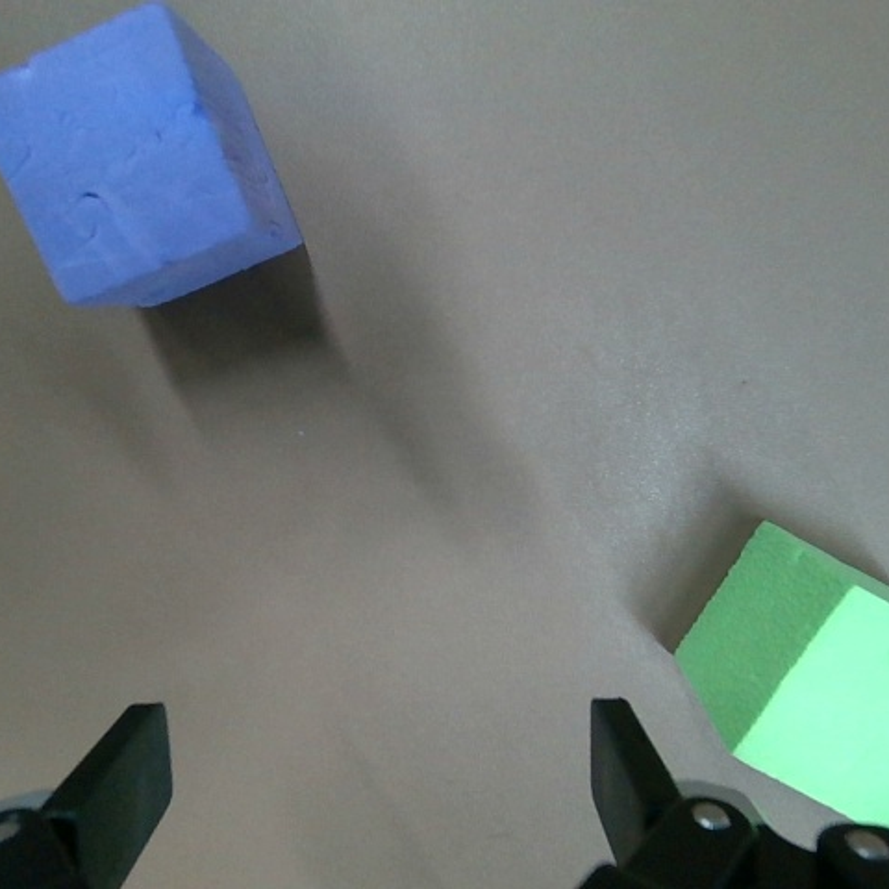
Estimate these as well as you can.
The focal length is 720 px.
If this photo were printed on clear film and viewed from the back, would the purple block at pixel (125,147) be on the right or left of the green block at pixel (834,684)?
right

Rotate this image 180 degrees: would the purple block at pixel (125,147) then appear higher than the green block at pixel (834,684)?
no

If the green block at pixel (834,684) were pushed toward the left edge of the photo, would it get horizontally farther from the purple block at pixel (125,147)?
no

